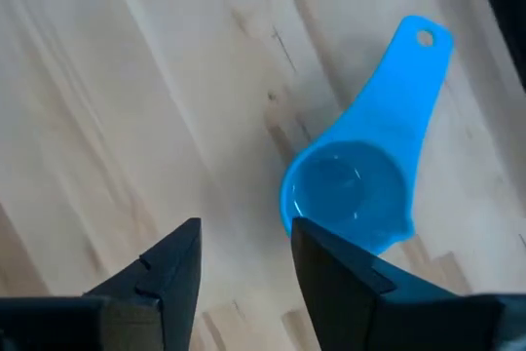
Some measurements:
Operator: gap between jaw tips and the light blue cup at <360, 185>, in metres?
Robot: Approximately 0.087 metres
